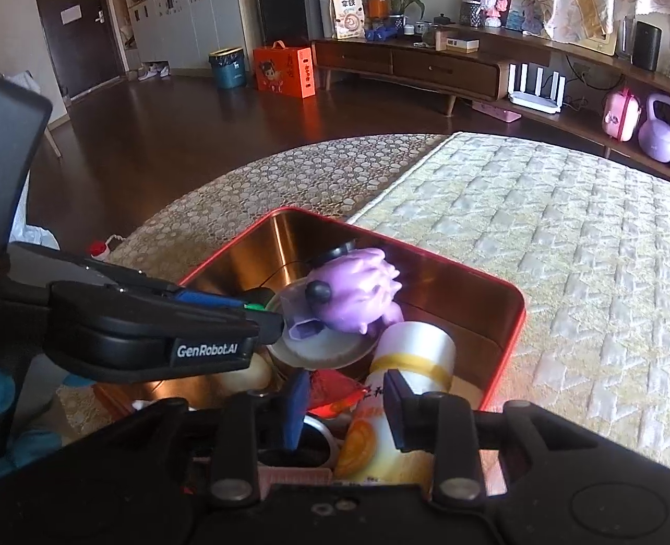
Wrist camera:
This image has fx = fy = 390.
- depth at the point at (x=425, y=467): 15 cm
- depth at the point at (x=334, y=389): 19 cm
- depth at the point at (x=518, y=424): 8 cm
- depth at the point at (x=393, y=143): 49 cm
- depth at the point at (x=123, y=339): 10 cm
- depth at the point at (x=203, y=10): 249 cm
